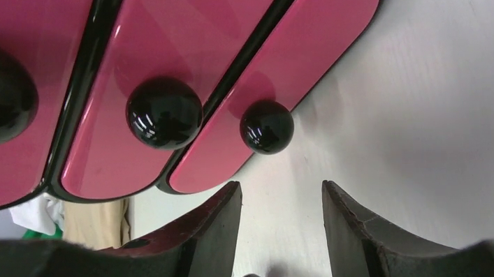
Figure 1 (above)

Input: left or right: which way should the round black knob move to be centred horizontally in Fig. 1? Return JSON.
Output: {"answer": "right"}
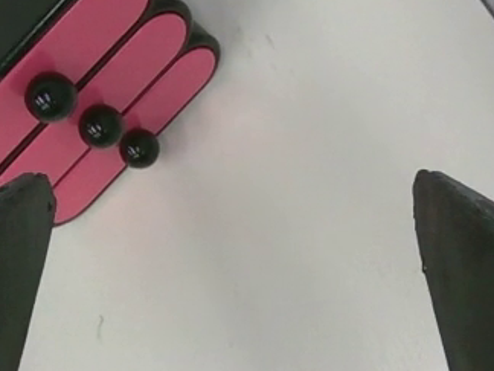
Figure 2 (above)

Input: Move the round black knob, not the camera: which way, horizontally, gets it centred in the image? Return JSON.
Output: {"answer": "right"}
